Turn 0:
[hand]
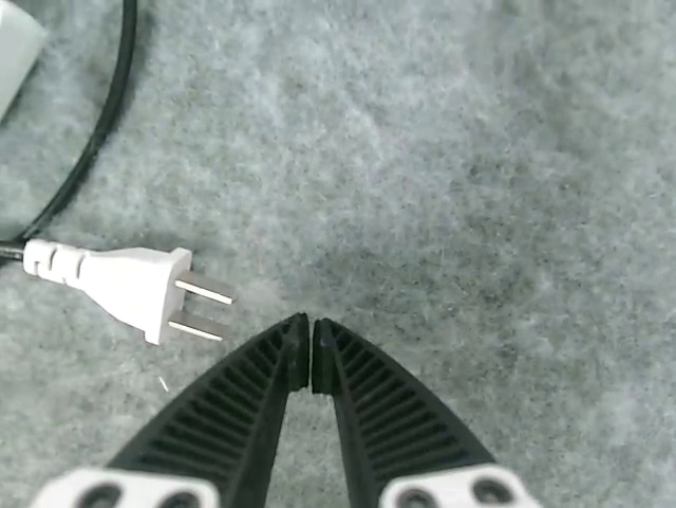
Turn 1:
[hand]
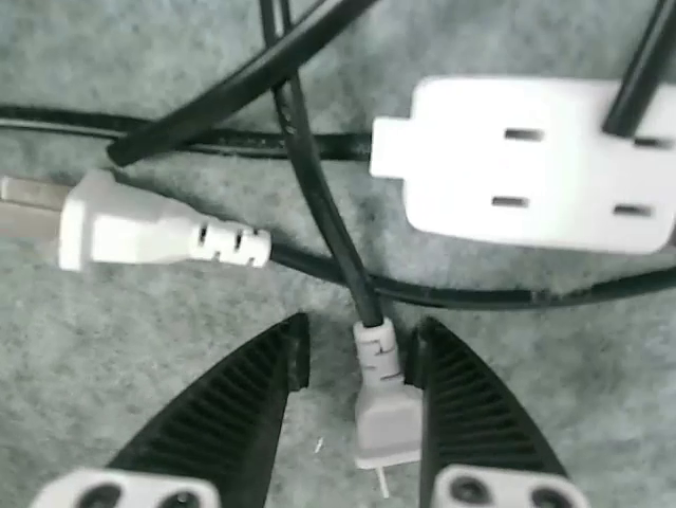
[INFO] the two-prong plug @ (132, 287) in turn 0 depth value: 12 cm.
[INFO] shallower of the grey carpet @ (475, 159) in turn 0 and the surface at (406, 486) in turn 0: The surface at (406, 486) in turn 0.
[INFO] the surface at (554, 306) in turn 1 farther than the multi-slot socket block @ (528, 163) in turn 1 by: 3 cm.
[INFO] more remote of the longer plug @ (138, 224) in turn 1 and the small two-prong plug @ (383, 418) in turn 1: The small two-prong plug.
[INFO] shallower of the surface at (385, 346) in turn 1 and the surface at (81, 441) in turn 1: The surface at (385, 346) in turn 1.
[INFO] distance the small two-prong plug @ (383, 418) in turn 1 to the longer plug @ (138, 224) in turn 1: 7 cm.
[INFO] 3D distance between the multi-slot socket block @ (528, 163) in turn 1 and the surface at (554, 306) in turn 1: 5 cm.
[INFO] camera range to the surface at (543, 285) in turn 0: 14 cm.
